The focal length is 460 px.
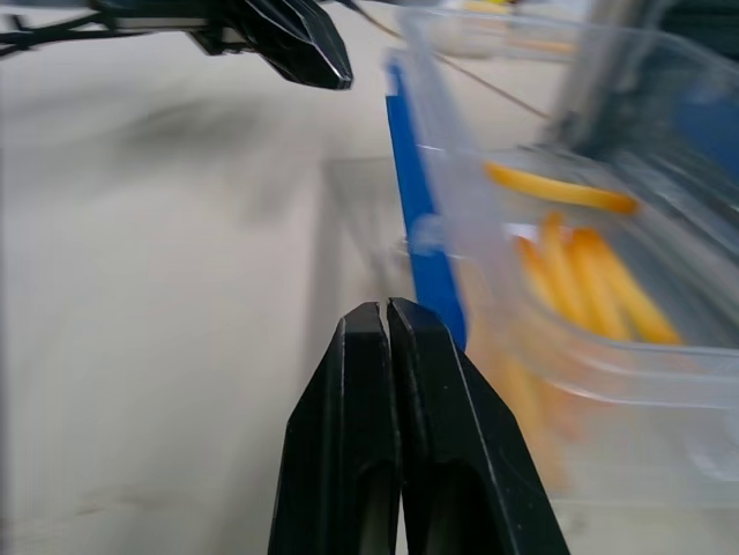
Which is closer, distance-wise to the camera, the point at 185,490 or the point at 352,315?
the point at 352,315

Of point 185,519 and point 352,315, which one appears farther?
point 185,519

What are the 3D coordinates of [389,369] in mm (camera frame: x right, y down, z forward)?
(4, 14, 68)

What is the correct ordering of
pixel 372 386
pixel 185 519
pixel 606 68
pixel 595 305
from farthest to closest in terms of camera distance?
pixel 606 68, pixel 595 305, pixel 185 519, pixel 372 386

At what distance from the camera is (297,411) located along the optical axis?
0.212 ft

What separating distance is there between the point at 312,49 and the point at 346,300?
0.104 metres

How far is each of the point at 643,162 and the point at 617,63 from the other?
2.25 inches

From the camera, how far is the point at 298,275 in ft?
0.683

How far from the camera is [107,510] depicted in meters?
0.128

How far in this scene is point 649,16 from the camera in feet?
0.753

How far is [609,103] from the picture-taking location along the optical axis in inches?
10.14

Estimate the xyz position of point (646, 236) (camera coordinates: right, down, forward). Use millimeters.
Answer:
(142, -20, 228)

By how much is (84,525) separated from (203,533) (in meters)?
0.033

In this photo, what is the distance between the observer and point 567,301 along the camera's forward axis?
0.573 ft

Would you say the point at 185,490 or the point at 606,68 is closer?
the point at 185,490

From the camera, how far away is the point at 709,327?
0.189 meters

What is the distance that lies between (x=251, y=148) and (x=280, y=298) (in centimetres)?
14.2

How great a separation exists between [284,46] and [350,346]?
164 millimetres

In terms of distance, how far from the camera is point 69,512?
126mm

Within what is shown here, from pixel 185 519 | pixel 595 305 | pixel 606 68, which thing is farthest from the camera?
pixel 606 68

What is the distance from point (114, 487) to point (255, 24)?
178 mm

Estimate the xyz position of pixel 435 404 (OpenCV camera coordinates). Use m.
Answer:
(0.010, 0.018, 0.063)

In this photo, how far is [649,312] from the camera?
17.3 centimetres
